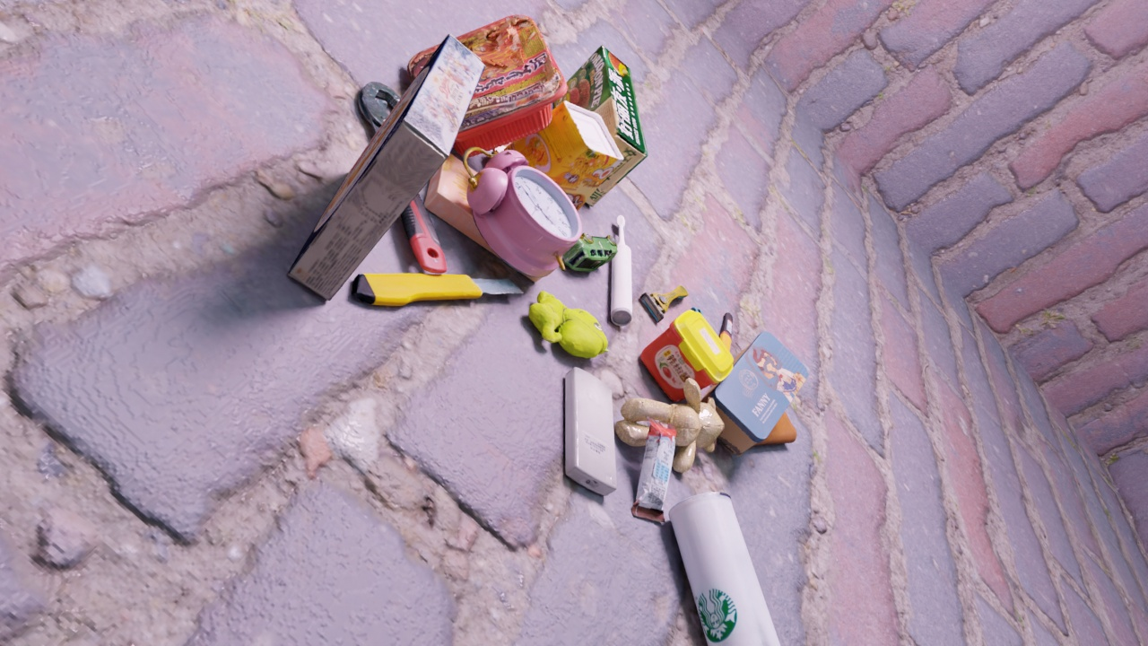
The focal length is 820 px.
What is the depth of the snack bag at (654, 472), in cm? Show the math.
Edge pixels: (662, 423), (647, 520)
True span: about 10.1 cm
Apparent span = sqrt((662 - 647)^2 + (520 - 423)^2) = 98 px
Distance = focal length * true span / apparent span = 820 * 10.1 / 98 = 84.5 cm
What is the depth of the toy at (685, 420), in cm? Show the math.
Edge pixels: (621, 441), (697, 383)
True span: about 10.7 cm
Apparent span = sqrt((697 - 621)^2 + (441 - 383)^2) = 96 px
Distance = focal length * true span / apparent span = 820 * 10.7 / 96 = 91.4 cm
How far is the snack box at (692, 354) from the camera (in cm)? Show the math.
Edge pixels: (660, 387), (731, 316)
True span: about 12.2 cm
Apparent span = sqrt((731 - 660)^2 + (387 - 316)^2) = 100 px
Distance = focal length * true span / apparent span = 820 * 12.2 / 100 = 100.0 cm
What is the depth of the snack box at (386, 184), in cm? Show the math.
Edge pixels: (475, 54), (307, 288)
True span: about 24.3 cm
Apparent span = sqrt((475 - 307)^2 + (288 - 54)^2) = 288 px
Distance = focal length * true span / apparent span = 820 * 24.3 / 288 = 69.2 cm
